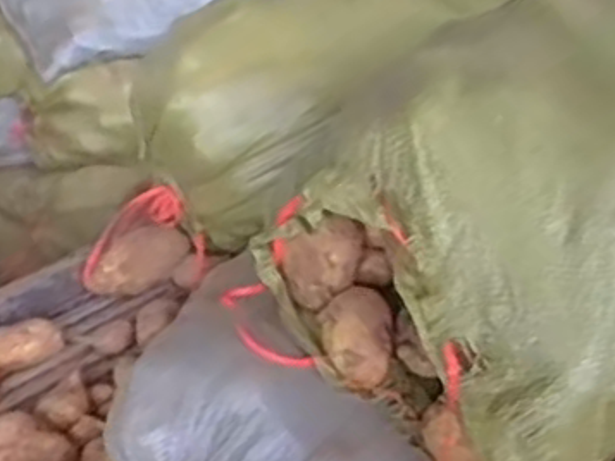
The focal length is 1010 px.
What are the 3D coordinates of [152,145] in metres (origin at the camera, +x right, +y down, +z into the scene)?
(-0.175, -0.096, 1.140)

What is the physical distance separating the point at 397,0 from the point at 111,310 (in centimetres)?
49.1

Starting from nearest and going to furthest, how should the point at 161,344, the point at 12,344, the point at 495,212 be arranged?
the point at 495,212
the point at 161,344
the point at 12,344

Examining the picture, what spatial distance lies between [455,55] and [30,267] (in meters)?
1.63

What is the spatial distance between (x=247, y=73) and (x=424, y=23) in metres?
0.21

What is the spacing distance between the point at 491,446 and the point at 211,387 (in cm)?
23.4

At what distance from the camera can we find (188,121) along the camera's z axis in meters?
1.08

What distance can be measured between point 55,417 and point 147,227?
0.988 ft

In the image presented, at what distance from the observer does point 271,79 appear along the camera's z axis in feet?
3.67

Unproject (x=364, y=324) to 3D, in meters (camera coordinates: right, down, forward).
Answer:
(0.042, 0.069, 0.747)

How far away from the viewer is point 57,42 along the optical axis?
2020mm

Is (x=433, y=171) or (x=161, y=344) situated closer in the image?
(x=433, y=171)

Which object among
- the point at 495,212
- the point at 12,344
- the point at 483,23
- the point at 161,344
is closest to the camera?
the point at 495,212

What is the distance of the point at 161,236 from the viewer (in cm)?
121.4

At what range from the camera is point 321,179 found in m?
0.70

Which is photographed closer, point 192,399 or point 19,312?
point 192,399

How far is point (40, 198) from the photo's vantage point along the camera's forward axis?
2.25 meters

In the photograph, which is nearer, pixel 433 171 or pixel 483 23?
pixel 433 171

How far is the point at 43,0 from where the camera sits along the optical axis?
2061 millimetres

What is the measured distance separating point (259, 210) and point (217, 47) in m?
0.19

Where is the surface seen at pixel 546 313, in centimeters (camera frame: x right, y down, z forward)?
(14.6, 5.1, 61.8)

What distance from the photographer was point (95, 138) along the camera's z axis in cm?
197.9

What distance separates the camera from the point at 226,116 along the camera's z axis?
109.2 cm
